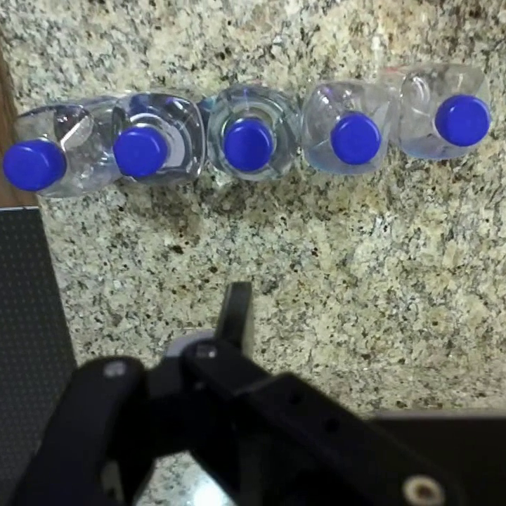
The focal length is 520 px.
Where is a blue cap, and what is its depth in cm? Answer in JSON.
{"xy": [463, 114], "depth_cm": 30.4}
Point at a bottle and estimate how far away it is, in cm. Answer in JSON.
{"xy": [426, 135], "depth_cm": 34.7}
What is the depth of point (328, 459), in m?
0.08
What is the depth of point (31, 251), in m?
1.43
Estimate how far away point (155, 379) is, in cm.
11.3
